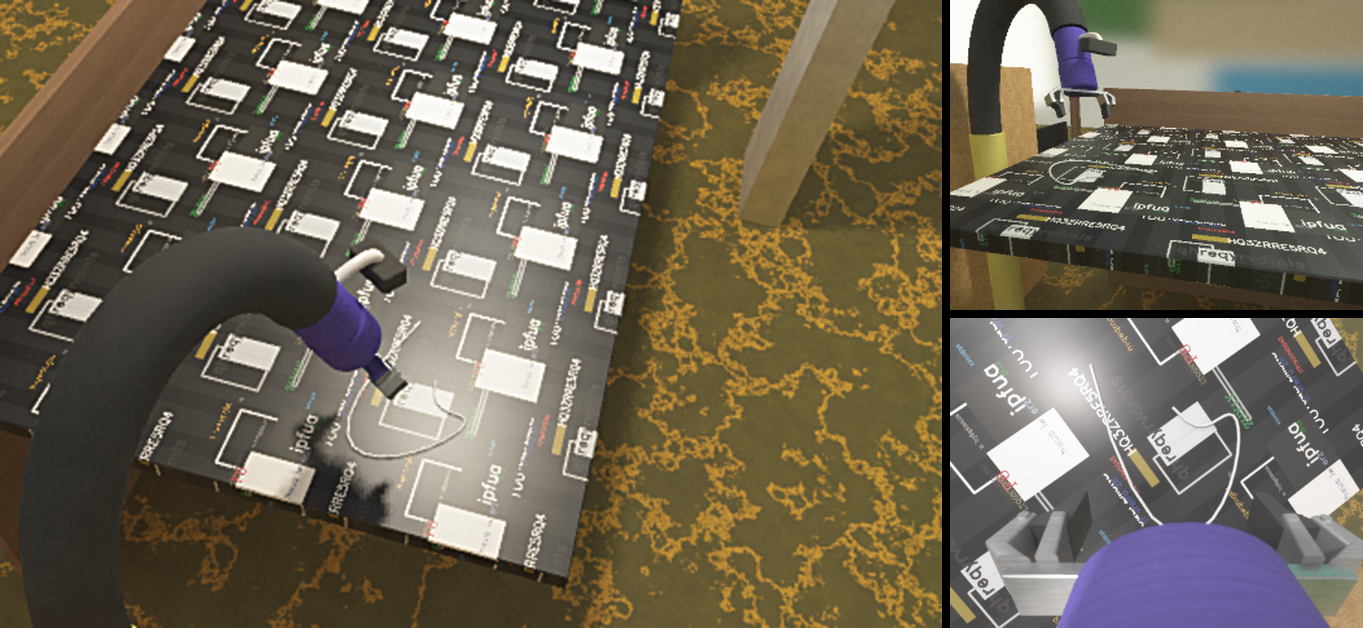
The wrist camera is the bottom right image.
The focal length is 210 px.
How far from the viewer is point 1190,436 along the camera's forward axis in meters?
0.230

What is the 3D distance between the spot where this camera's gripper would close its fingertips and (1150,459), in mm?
110

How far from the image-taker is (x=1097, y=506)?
0.222 m

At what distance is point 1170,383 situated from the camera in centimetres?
22.6

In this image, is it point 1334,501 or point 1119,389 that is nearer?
point 1119,389

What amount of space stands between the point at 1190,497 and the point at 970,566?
0.240 meters

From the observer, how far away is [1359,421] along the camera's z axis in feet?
0.815

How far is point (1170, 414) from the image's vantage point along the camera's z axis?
0.744ft

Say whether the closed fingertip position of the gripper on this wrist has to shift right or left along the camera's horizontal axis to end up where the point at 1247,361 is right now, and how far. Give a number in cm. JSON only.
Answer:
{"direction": "right", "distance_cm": 9.5}

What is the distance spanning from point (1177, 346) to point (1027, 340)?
0.510ft

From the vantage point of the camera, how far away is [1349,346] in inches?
41.74

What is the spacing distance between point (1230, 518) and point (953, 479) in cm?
29.4

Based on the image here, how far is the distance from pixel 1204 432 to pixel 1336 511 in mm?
1247

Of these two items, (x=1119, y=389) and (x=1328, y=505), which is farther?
(x=1328, y=505)

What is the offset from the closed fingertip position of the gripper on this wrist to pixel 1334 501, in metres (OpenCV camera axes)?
(0.206, 0.012, 0.125)

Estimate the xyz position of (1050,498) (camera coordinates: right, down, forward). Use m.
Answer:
(-0.112, 0.027, 0.217)

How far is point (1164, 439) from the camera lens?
0.227 meters

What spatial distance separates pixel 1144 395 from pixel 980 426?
0.171 meters

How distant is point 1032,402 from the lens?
0.213 m

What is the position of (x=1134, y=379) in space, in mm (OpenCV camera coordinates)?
(-24, -101, 222)

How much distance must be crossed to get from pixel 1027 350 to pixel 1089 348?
0.208 ft

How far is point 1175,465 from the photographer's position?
22.9 centimetres

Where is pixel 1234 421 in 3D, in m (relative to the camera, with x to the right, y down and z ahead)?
(0.088, -0.058, 0.234)
